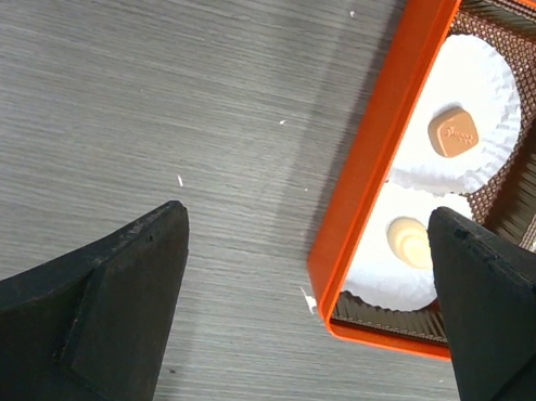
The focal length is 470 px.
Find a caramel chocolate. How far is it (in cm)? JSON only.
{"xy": [454, 131], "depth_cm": 27.9}
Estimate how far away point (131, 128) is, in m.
0.263
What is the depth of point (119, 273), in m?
0.097
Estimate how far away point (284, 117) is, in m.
0.274
